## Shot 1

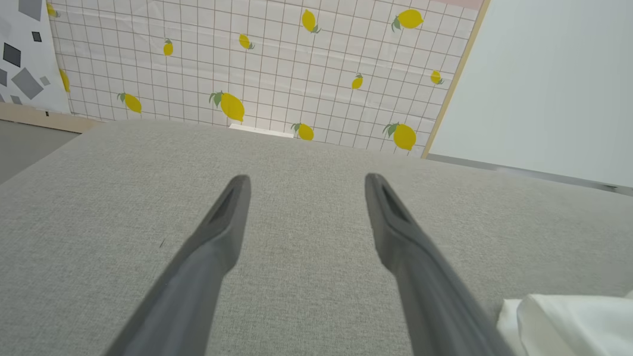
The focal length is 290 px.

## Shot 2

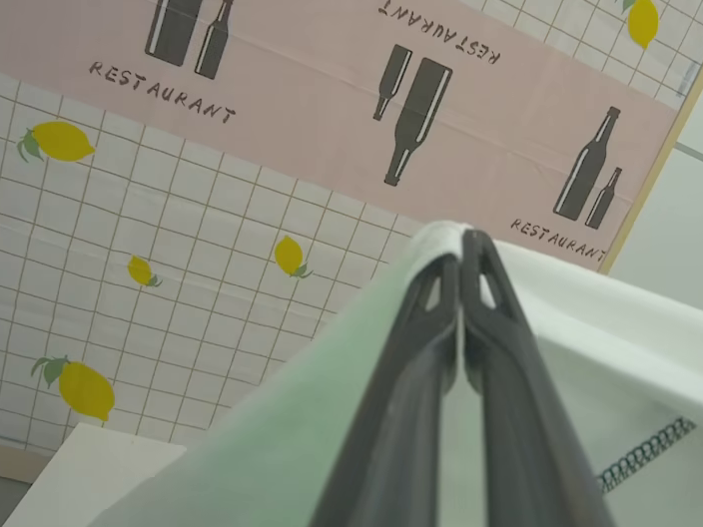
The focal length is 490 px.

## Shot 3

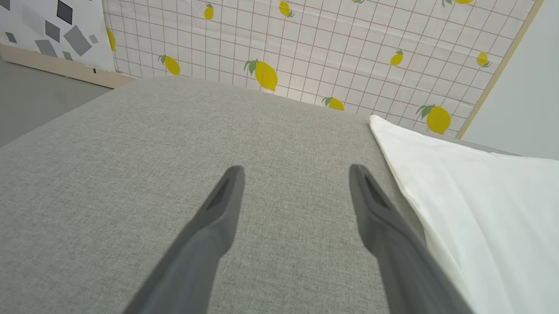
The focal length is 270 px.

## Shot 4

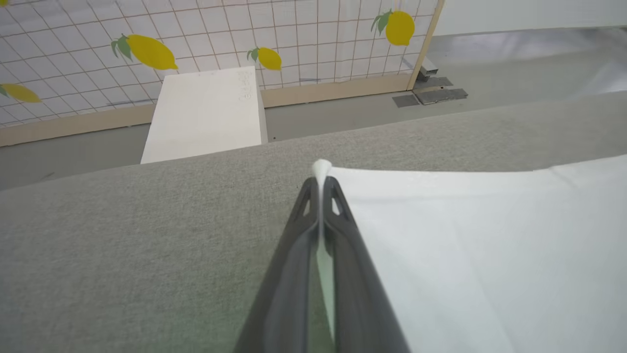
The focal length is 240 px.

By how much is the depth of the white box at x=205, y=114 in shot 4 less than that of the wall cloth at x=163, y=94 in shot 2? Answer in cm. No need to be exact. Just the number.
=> 13
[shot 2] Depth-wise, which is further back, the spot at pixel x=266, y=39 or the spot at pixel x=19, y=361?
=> spot at pixel x=19, y=361
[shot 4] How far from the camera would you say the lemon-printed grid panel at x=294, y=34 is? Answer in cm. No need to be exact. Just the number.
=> 55
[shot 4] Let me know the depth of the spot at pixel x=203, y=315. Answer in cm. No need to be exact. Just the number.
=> 10
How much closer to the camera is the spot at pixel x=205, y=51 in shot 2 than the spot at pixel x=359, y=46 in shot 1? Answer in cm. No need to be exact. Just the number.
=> 23
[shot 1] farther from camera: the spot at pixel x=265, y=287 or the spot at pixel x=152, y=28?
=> spot at pixel x=152, y=28
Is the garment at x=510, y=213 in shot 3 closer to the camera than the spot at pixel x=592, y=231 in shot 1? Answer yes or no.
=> Yes.
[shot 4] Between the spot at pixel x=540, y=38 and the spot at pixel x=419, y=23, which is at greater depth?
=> spot at pixel x=540, y=38
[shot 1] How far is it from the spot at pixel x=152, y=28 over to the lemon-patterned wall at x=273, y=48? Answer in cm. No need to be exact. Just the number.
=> 36
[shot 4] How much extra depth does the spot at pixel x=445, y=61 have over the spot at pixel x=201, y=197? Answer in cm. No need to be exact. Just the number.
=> 71
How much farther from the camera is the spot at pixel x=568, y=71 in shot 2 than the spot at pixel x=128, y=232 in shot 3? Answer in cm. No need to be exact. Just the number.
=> 44
